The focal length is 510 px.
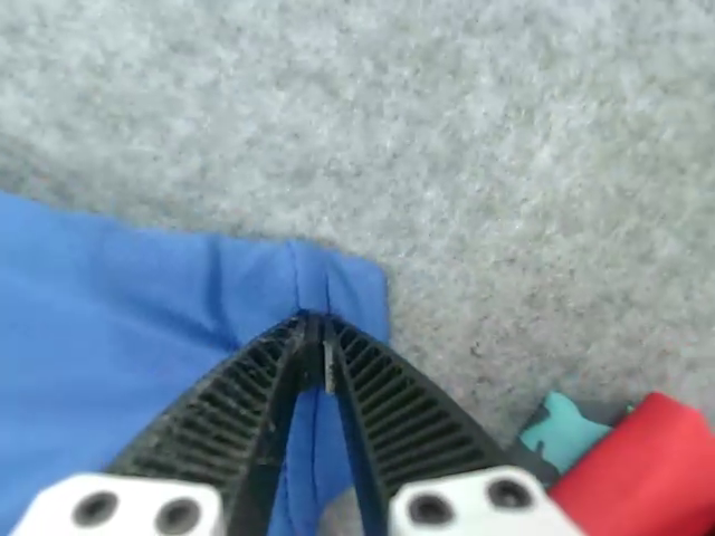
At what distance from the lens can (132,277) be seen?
112 millimetres

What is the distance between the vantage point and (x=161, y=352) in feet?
0.384

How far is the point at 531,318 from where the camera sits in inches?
5.02

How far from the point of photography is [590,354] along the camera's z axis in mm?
131

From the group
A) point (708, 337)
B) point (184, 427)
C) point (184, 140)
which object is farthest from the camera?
point (708, 337)

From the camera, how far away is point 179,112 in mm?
110

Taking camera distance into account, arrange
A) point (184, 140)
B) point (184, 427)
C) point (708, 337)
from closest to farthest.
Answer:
point (184, 427)
point (184, 140)
point (708, 337)

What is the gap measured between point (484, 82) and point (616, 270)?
0.057 m

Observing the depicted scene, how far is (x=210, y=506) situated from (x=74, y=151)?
0.266ft

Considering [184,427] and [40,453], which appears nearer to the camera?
[184,427]

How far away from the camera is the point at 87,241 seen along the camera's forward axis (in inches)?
4.31

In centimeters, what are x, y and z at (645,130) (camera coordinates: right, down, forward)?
(6.8, -3.1, 11.8)

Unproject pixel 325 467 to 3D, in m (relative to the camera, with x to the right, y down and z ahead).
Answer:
(-0.006, 0.052, 0.128)

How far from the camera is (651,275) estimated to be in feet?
0.415

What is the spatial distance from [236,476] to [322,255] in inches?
2.07

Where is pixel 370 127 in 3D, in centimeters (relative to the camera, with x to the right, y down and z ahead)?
(0.4, -3.0, 11.4)

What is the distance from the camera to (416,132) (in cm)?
11.5

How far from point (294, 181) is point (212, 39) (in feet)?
0.111

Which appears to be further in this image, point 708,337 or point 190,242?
point 708,337

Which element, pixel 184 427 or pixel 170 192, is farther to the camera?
pixel 170 192

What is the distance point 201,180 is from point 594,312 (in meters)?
0.101

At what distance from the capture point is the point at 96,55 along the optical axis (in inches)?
4.19

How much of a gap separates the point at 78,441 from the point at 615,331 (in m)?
0.134
